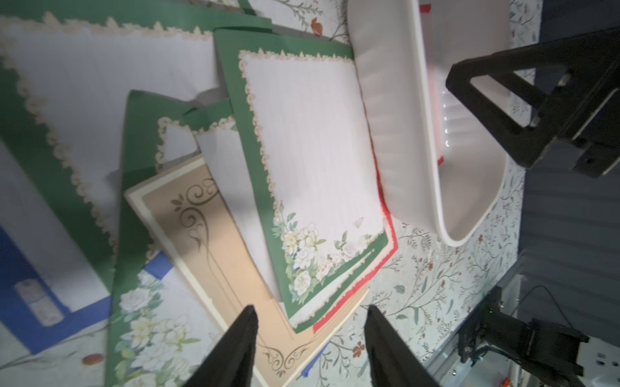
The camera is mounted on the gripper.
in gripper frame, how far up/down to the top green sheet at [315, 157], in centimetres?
4.0 centimetres up

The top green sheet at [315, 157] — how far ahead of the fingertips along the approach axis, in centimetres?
8.5 centimetres

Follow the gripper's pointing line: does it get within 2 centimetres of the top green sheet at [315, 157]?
no

